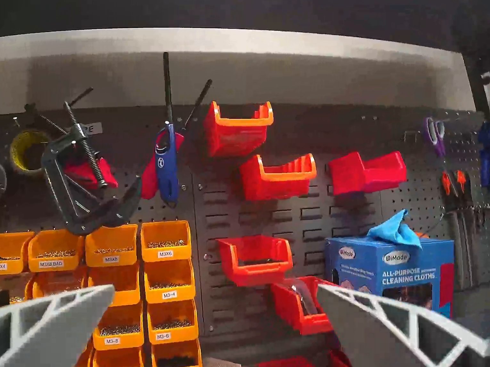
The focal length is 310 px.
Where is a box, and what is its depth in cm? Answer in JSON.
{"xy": [416, 276], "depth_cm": 52.0}
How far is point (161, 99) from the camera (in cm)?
79.6
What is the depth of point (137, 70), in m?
0.79
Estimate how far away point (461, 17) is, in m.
0.64
